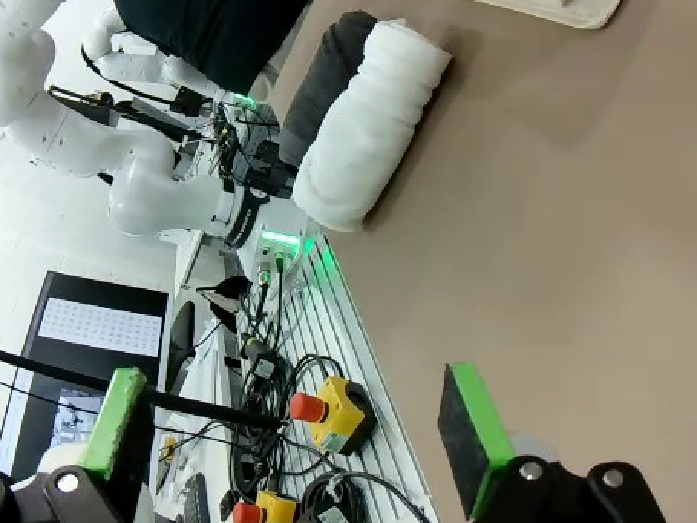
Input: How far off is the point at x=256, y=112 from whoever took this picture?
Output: about 215.4 cm
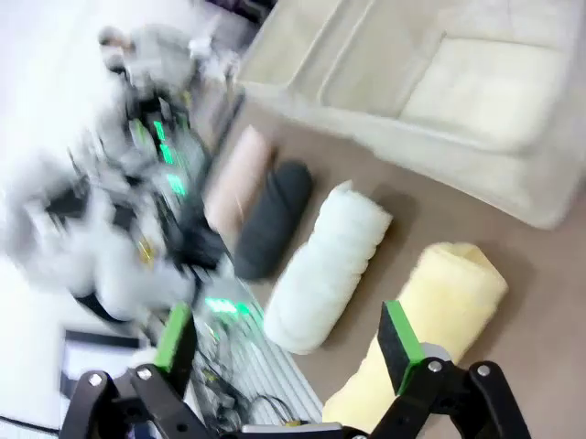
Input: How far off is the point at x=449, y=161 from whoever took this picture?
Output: about 24.6 cm
